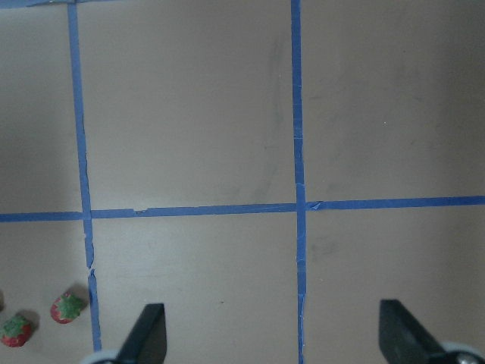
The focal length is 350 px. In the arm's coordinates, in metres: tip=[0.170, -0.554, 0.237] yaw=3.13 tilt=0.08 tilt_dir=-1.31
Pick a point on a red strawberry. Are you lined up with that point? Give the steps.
Red strawberry: at (16, 331)
Spot straight below the gripper: (261, 228)
Offset right in the image ~ -0.279 m
Offset up in the image ~ -0.108 m
Image right, in the arm's axes = (cos(yaw), sin(yaw)) = (cos(3.13), sin(3.13)) = (-1.000, 0.012)
Image up, in the arm's axes = (-sin(yaw), cos(yaw)) = (-0.012, -1.000)
Move = offset right * image right + offset up * image up = -0.279 * (-1.000, 0.012) + (-0.108) * (-0.012, -1.000) = (0.280, 0.105) m
Target = tip + move = (0.170, -0.554) + (0.280, 0.105) = (0.450, -0.449) m
Length of the move = sqrt(0.280**2 + 0.105**2) = 0.299 m
Lined up (within 0.02 m)? 0.299 >= 0.02, so no
